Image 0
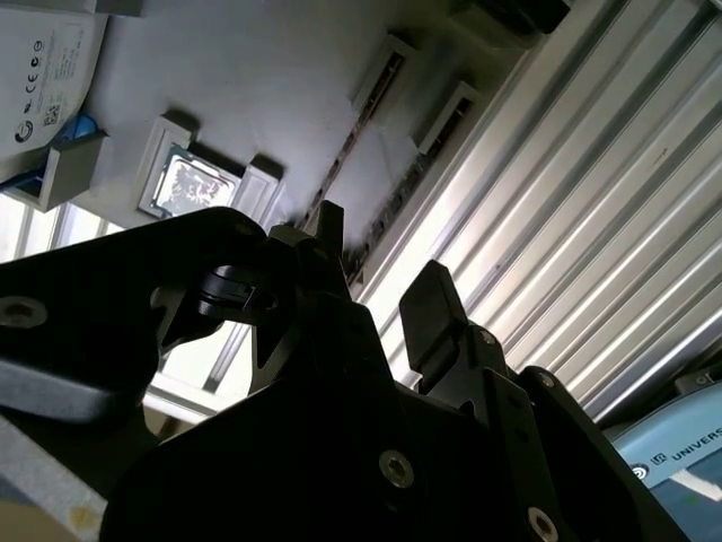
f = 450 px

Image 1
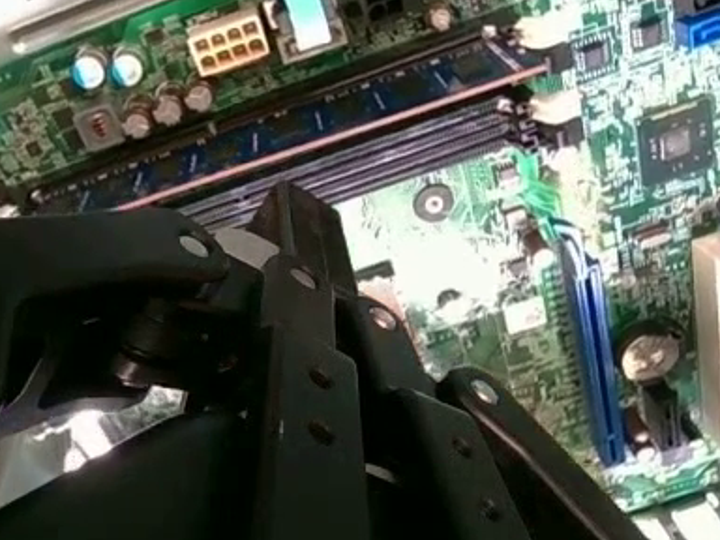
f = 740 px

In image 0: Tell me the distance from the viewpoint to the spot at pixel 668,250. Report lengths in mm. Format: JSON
{"value_mm": 260}

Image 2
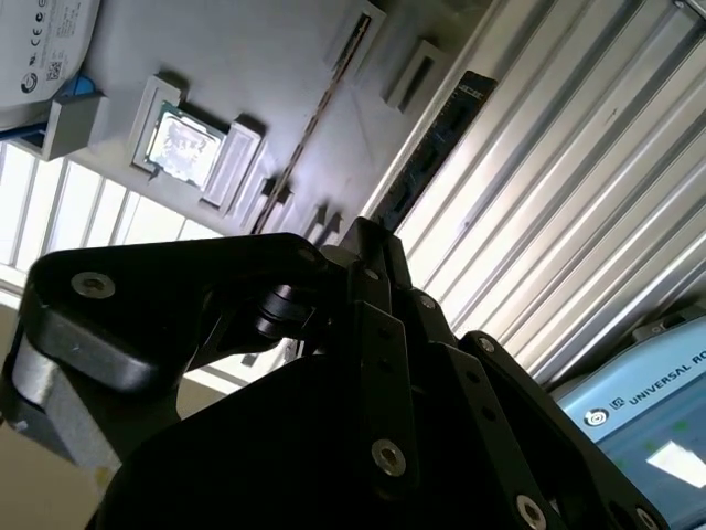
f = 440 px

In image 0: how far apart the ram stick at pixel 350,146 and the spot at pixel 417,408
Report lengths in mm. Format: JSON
{"value_mm": 167}

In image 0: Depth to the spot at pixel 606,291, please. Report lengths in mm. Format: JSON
{"value_mm": 274}

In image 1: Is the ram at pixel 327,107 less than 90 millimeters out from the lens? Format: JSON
{"value": false}

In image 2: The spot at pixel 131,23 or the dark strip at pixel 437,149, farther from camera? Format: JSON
{"value": "spot at pixel 131,23"}

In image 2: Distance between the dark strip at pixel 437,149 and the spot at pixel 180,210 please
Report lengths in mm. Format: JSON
{"value_mm": 187}

